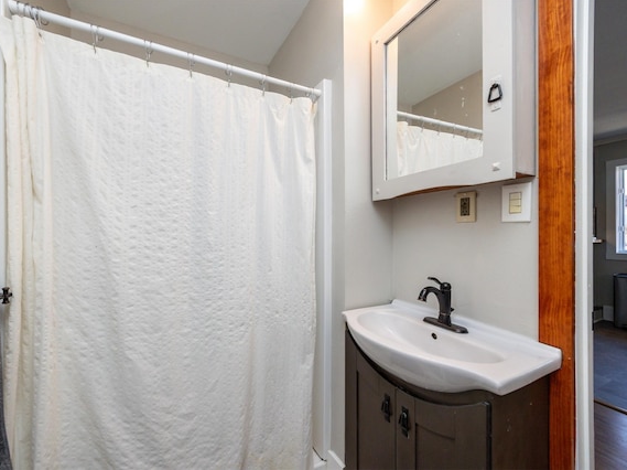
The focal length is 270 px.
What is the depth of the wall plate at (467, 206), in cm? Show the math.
Edge pixels: (466, 191), (466, 222)
True span ≈ 11.8 cm
Span in the image = 222 - 191 = 31 px
Depth = focal length · true span / span in the image = 270 · 11.8 / 31 = 102.8 cm
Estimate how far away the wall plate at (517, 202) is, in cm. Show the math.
Edge pixels: (517, 183), (517, 222)
True span ≈ 12.5 cm
Span in the image = 222 - 183 = 39 px
Depth = focal length · true span / span in the image = 270 · 12.5 / 39 = 86.5 cm
